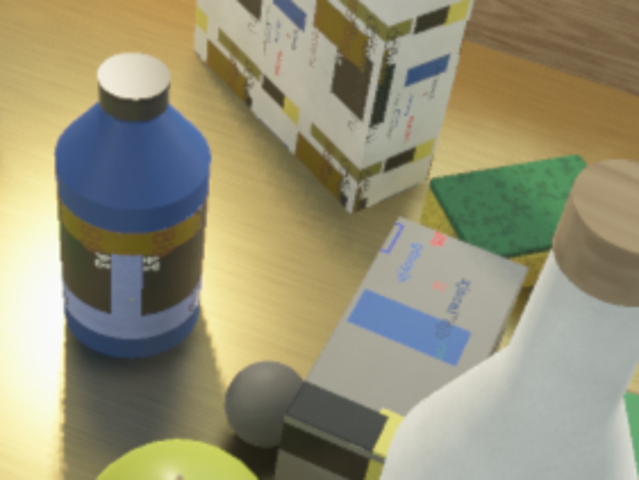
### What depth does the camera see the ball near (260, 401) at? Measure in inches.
~21.1 inches

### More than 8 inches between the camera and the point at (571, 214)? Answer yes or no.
Yes

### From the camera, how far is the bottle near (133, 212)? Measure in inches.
~20.3 inches

